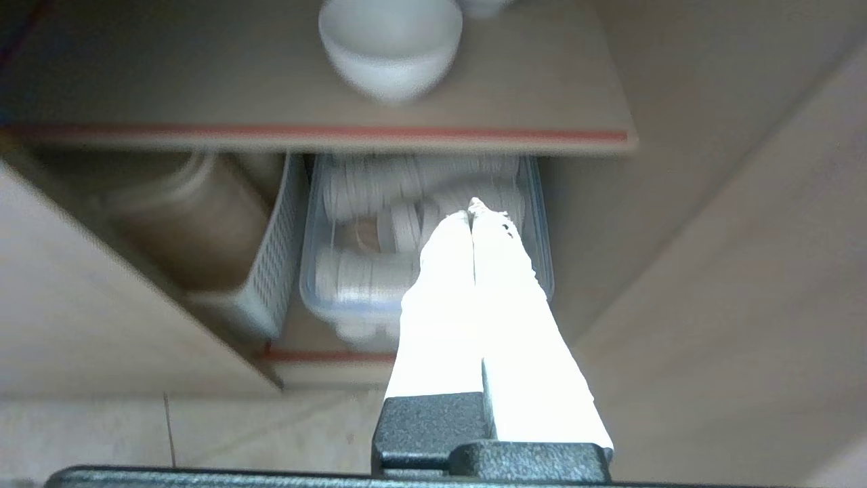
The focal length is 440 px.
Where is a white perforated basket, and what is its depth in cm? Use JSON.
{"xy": [251, 307], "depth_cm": 55.9}
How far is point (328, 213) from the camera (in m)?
0.58
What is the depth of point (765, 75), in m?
0.22
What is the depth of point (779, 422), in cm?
22.0
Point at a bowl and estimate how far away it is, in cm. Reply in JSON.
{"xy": [389, 38], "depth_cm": 39.4}
